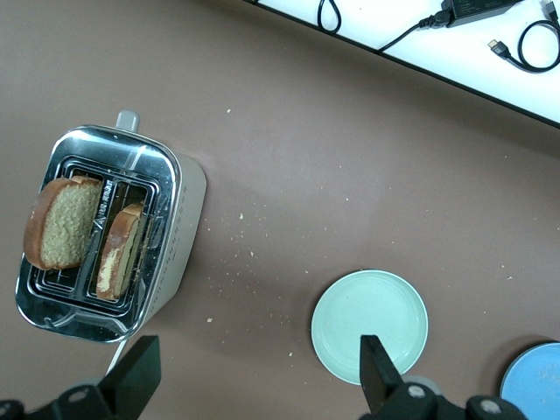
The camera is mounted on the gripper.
**Question:** Which way should the gripper move sideways to get away from the bread slice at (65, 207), left or right?
[A] right
[B] left
**Answer:** A

**Question:** Holding the camera still, in which sideways direction must the toaster be moved to be centred in the image?
[A] right
[B] left
**Answer:** A

